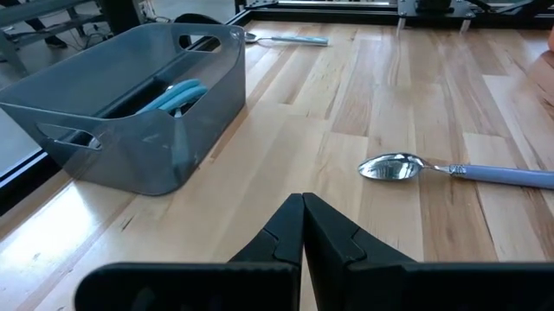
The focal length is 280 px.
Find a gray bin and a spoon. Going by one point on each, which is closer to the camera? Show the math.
Gray bin: at (64, 103), depth ~ 26.5 cm
Spoon: at (395, 167), depth ~ 23.6 cm
Depths: 23.6 < 26.5
Answer: spoon
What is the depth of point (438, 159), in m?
0.25
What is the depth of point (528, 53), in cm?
40.7
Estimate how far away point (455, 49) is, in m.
0.43
